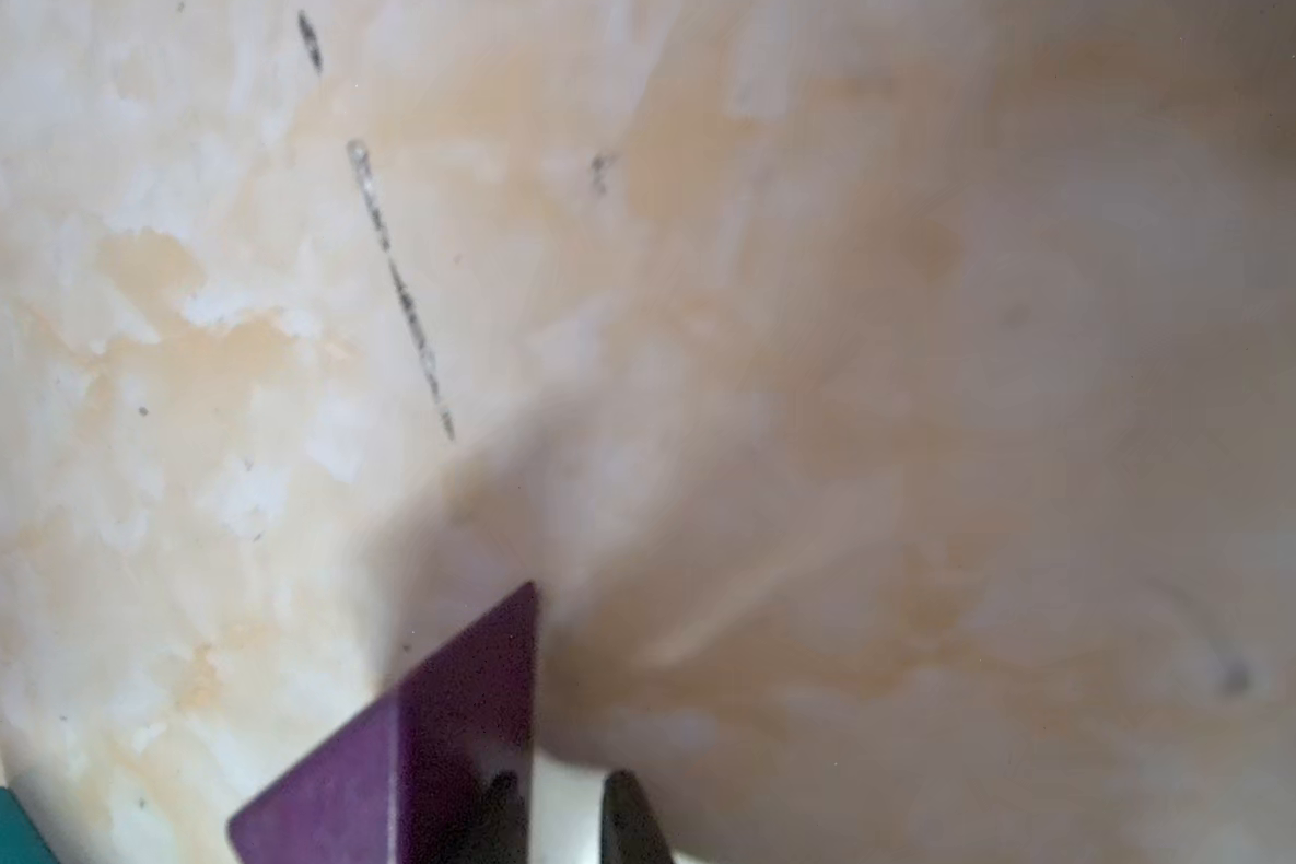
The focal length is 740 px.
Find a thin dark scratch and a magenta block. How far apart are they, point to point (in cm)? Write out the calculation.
Thin dark scratch: pixel (357, 148), depth ≈ 10.7 cm
Magenta block: pixel (349, 840), depth ≈ 8.3 cm
Offset in the image plane ≈ 8.1 cm
Depth offset = 10.7 - 8.3 = 2.4 cm
Straight-line distance = √(offset in the image plane² + depth offset²) = √(8.1² + 2.4²) = 8.4 cm
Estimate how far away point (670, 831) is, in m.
0.10
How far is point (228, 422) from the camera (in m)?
0.13
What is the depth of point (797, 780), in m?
0.09
